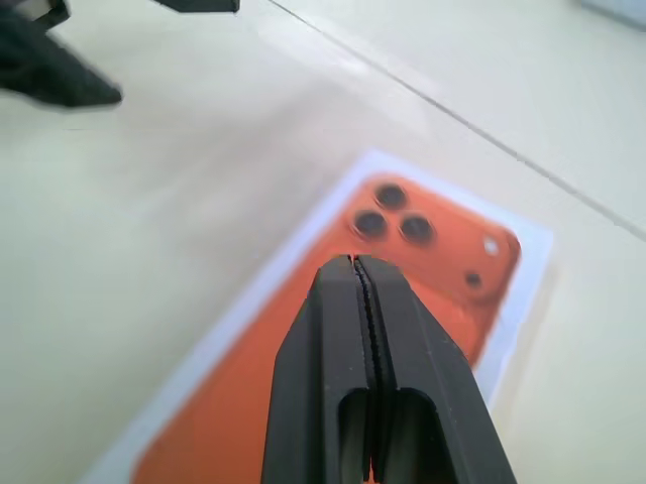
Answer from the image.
distance camera to point (278,363): 0.066 m
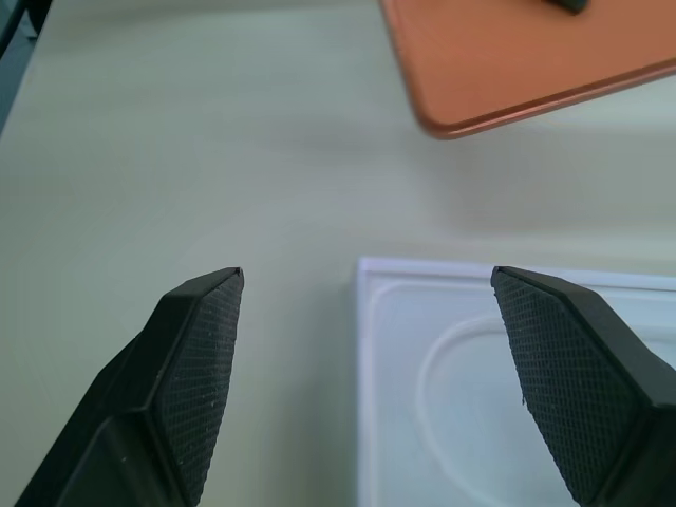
distance camera to point (201,361): 0.071 m
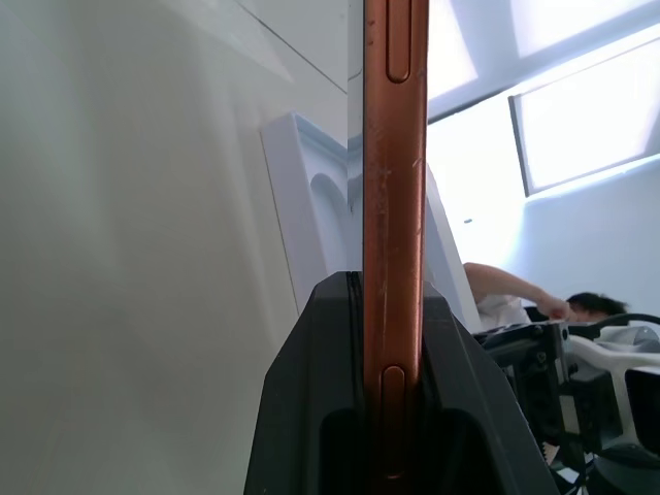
distance camera to point (367,102): 0.062 m
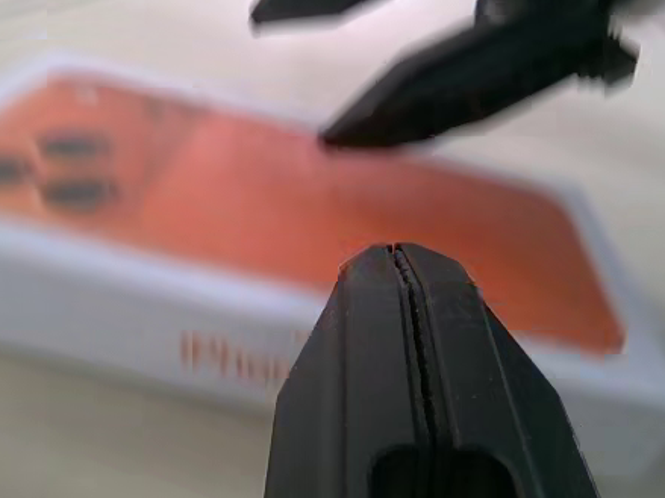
distance camera to point (644,371): 0.136 m
